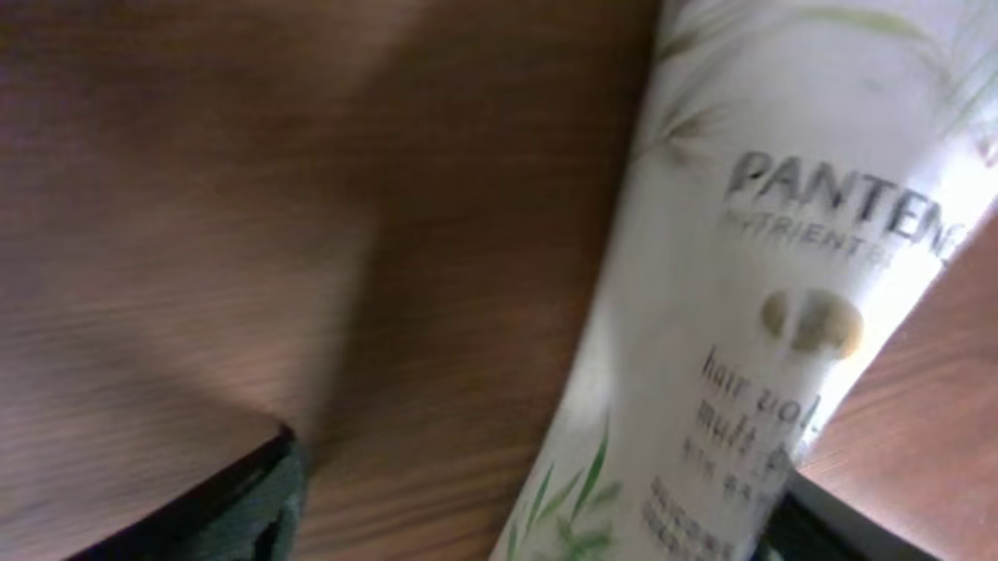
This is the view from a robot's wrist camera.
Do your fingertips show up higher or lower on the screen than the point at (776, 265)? lower
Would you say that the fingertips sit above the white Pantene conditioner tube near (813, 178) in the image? no
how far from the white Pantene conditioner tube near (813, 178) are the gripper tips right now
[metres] 0.070
